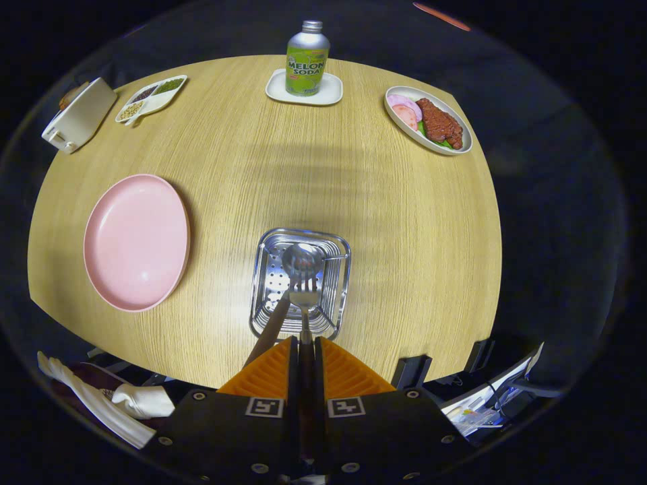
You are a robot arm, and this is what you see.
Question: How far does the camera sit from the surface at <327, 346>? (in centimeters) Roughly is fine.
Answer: 12 cm

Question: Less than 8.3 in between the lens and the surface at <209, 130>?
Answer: no

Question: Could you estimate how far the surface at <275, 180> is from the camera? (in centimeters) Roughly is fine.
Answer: 28 cm

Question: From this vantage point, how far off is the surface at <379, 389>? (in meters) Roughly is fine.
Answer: 0.07 m

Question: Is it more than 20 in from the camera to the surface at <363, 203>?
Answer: no

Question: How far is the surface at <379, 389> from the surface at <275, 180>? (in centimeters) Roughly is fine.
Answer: 28 cm

